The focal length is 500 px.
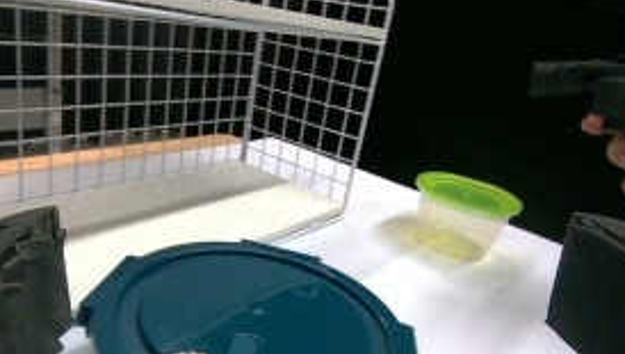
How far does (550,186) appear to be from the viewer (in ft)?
3.950

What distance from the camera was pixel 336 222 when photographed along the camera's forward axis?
1.760 feet

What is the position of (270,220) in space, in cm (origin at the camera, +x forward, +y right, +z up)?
(47.0, -4.1, -4.2)

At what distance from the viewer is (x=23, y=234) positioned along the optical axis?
0.074 meters

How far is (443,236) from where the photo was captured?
506 millimetres

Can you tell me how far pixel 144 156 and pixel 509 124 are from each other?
3.113 feet

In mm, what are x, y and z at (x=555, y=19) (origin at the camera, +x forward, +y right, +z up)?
(1185, 536, 348)

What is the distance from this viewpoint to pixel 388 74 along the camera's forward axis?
142.1cm

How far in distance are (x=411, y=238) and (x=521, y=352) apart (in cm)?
18.0

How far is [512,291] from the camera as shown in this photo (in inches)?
18.54

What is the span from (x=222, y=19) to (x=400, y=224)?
0.330m

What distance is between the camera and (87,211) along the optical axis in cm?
40.3

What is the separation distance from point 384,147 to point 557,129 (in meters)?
0.432

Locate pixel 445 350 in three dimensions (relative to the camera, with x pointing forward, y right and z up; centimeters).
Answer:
(35.7, 9.5, -12.4)

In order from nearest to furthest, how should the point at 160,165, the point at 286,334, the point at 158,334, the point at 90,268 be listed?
1. the point at 158,334
2. the point at 286,334
3. the point at 90,268
4. the point at 160,165

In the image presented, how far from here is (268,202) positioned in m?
0.509

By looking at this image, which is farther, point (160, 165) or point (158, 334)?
point (160, 165)

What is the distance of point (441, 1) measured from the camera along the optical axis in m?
1.321

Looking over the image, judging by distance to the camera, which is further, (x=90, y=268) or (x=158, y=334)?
(x=90, y=268)

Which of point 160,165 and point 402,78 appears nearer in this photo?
point 160,165

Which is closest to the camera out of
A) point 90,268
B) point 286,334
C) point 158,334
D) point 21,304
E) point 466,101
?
point 21,304

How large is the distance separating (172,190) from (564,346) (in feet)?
1.206

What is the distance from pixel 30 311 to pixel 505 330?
15.66 inches
